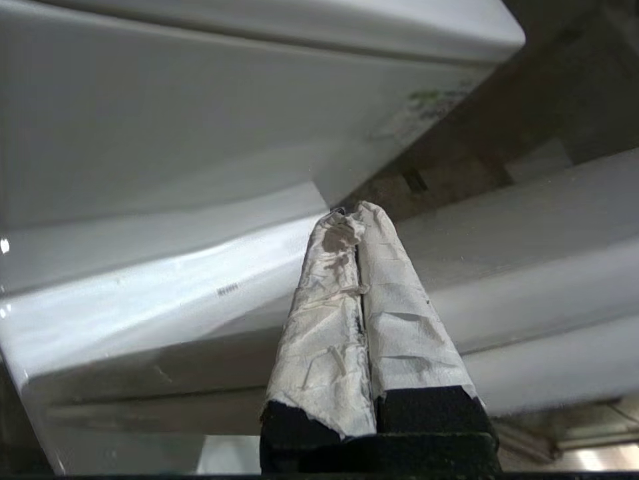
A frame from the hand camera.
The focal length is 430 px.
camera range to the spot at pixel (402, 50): 30.7 cm
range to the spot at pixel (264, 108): 27.8 cm
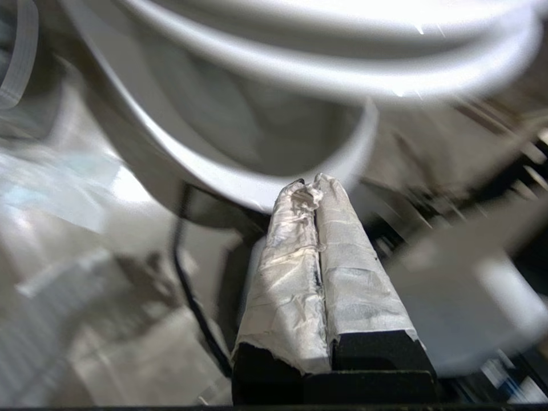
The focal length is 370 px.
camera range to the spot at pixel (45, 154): 76.9 cm
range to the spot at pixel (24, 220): 75.8 cm
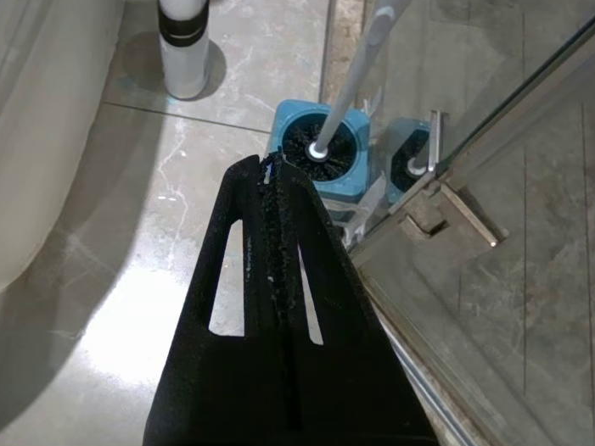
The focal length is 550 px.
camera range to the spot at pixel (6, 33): 34.1 cm
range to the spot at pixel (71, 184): 68.6 cm
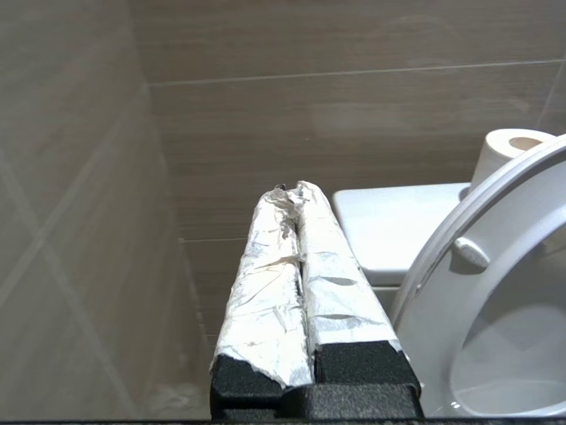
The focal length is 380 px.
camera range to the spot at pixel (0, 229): 25.4 cm
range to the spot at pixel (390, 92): 64.3 cm
